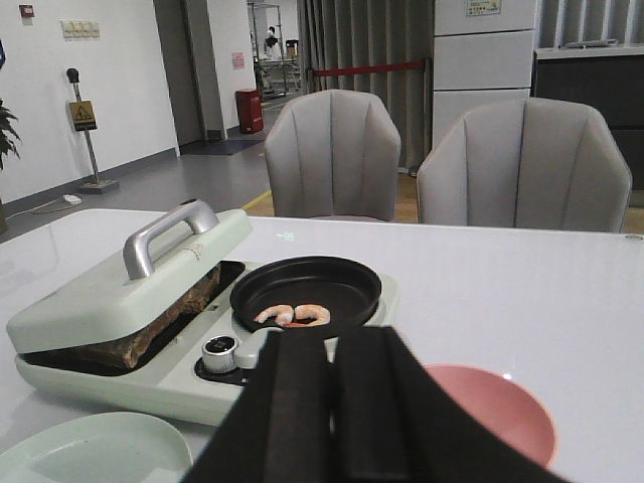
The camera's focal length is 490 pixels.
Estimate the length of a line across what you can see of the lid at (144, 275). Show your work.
True size ≈ 26.0 cm
Edge pixels: (34, 351), (241, 210)
Size in the image = √((241 - 34)² + (351 - 210)²) = 250 px
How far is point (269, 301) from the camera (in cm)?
56.2
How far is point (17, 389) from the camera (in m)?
0.536
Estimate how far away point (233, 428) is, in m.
0.076
